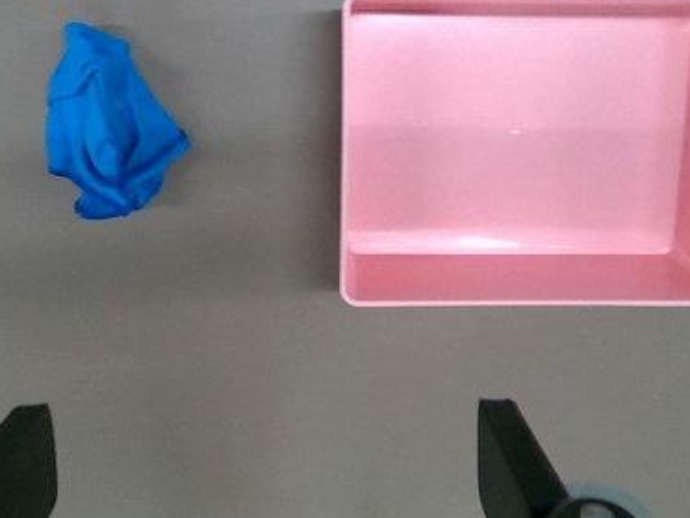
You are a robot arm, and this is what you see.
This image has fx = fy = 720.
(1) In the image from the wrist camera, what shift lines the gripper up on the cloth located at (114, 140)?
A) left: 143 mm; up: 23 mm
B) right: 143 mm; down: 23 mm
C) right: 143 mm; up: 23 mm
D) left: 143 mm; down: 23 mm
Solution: A)
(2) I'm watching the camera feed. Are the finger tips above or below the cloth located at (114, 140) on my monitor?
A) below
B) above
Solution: A)
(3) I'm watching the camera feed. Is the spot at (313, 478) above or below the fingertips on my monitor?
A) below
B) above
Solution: A)
